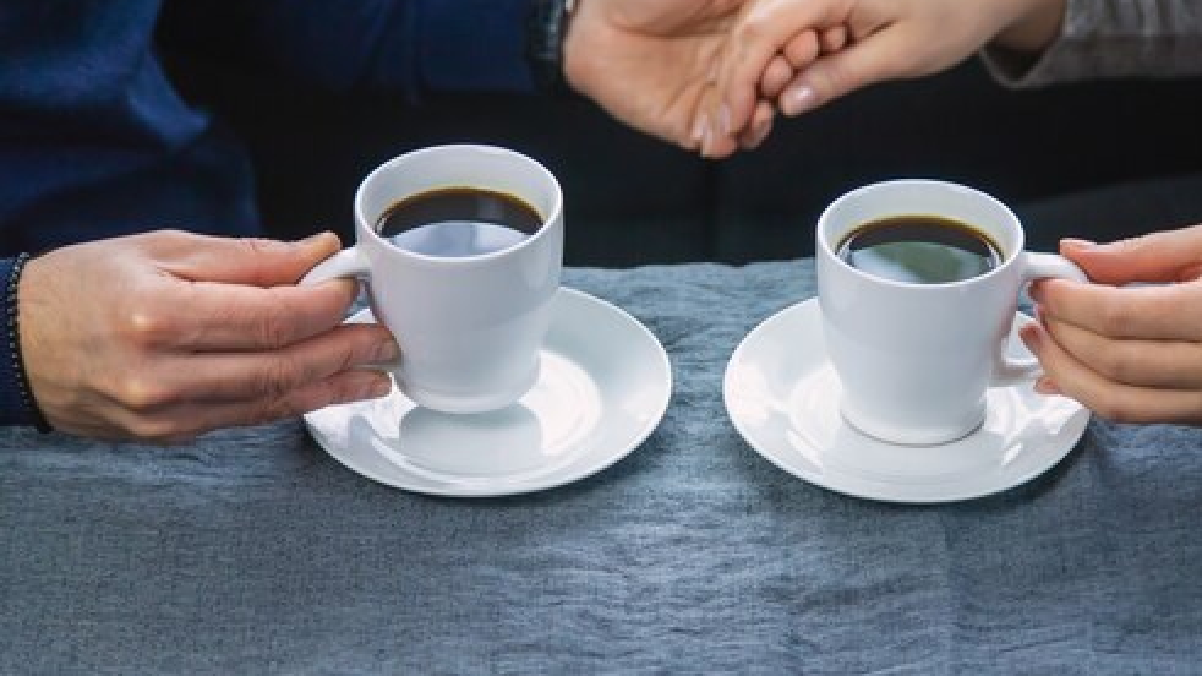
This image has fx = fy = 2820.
I'm wondering how far the wristwatch at (554, 23) is from the white saucer at (862, 464).
Answer: 35.6 cm
How far away from the viewer does the white saucer at (862, 464) sit?
Answer: 107.9 cm
Verify: the white coffee cup at (924, 324) has smaller depth from the camera than the wristwatch. Yes or no?
Answer: yes
How far from pixel (170, 128) is the white coffee cup at (924, 324)?
Answer: 43.9 cm
Looking from the camera, how much further away is pixel (50, 77) than pixel (13, 466)?
Answer: 16.9 cm
What's the straight distance from pixel (13, 466) over to pixel (657, 437)?
Answer: 24.5 cm
Which one's further back, pixel (657, 437) or pixel (170, 128)?
Answer: pixel (170, 128)
